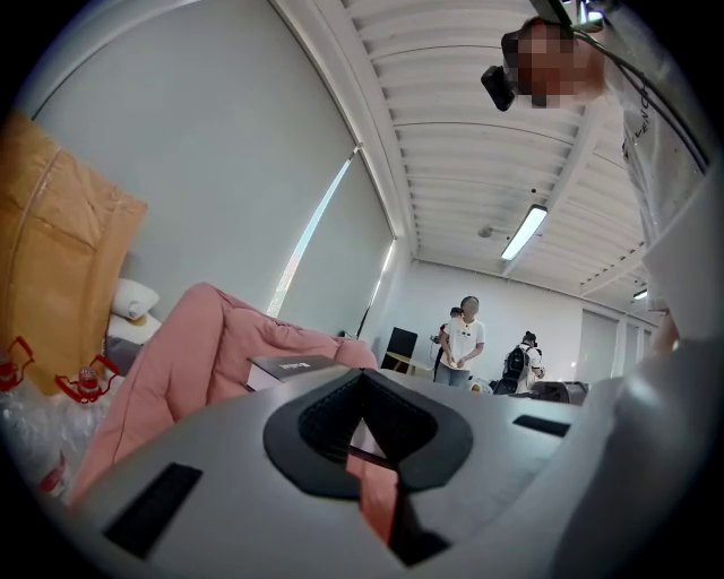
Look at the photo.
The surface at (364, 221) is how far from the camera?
~6.3ft
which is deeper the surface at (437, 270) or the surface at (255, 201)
The surface at (437, 270)
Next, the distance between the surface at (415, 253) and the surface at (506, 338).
~8.3ft
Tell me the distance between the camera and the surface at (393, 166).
~5.7ft
